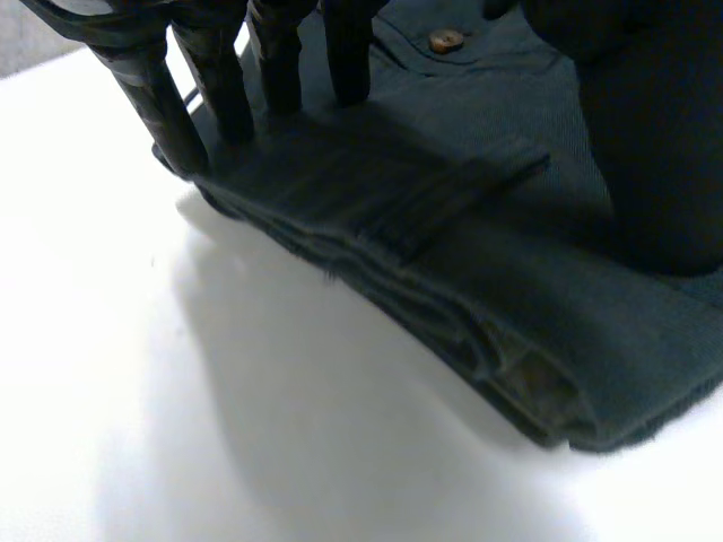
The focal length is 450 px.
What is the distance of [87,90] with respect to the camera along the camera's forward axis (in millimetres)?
461

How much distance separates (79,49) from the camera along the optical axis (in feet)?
1.704

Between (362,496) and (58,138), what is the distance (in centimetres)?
41.7

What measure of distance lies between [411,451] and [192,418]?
0.397ft

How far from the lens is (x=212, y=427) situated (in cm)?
24.0

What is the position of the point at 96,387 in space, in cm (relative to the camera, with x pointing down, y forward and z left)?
(6.6, 25.8, 15.6)

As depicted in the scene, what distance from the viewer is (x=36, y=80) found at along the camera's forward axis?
1.626 ft

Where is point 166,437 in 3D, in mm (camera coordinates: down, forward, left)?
(88, 238, 106)

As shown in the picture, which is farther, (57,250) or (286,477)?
(57,250)

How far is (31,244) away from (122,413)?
168mm

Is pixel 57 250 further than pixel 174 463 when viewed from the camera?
Yes

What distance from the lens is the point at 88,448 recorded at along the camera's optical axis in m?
0.236

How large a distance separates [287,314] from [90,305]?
13.5 centimetres

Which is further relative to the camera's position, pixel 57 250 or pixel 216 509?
pixel 57 250

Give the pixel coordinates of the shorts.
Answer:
(473,260)

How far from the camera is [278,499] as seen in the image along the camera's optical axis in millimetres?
214

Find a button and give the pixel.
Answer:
(446, 40)

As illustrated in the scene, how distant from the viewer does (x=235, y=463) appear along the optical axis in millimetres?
227

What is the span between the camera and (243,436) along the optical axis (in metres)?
0.235
